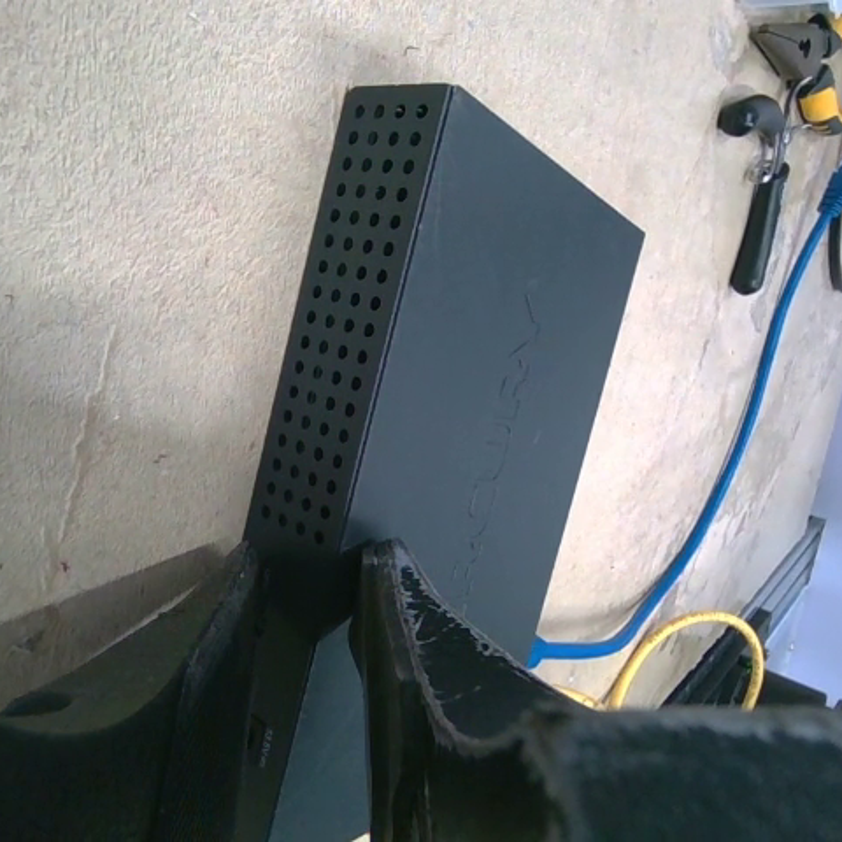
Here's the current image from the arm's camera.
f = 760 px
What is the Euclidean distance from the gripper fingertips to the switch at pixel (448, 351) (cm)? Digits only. 4.7
